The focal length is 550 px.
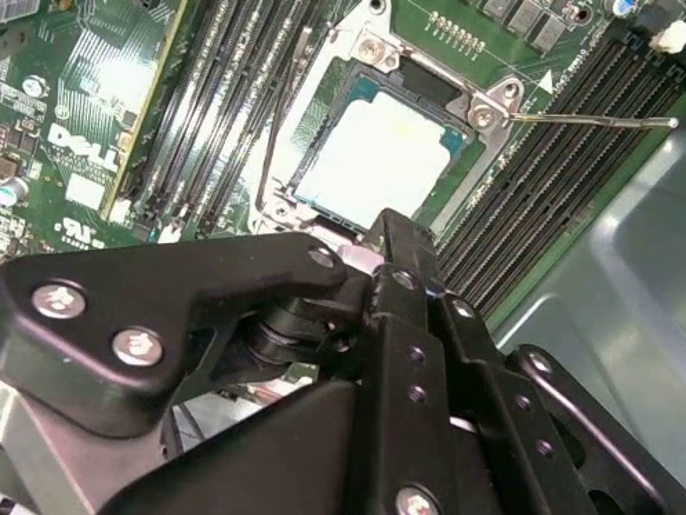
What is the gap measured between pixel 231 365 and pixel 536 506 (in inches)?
2.31

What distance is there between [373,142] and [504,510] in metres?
0.147

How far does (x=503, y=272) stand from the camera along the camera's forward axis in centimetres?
23.6

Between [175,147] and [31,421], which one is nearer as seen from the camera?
[31,421]

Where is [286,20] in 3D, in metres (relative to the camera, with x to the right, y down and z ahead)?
(-0.019, -0.080, 0.186)

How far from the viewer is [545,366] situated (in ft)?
0.380

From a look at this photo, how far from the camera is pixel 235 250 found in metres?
0.101

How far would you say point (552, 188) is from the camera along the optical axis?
0.699 feet

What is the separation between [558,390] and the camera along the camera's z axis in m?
0.109

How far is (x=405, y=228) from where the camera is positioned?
0.505 feet

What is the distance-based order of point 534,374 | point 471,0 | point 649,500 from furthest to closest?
1. point 471,0
2. point 534,374
3. point 649,500

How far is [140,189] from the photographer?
0.693 ft

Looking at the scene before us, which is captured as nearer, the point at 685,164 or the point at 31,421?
the point at 31,421

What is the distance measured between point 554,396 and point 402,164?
4.62 inches

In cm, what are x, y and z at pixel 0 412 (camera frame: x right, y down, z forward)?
(-4.3, 1.9, 6.9)

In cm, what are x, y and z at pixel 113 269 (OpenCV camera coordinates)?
(-3.3, 0.2, 7.9)

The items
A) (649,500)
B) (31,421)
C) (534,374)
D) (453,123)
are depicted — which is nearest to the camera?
(31,421)

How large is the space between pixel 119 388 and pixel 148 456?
0.011m

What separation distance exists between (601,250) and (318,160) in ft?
0.389

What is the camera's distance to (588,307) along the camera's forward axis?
0.208 meters

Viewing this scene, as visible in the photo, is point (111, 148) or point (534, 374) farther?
point (111, 148)

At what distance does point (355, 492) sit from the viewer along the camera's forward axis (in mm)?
64

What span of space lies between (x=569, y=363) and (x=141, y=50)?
0.193 metres
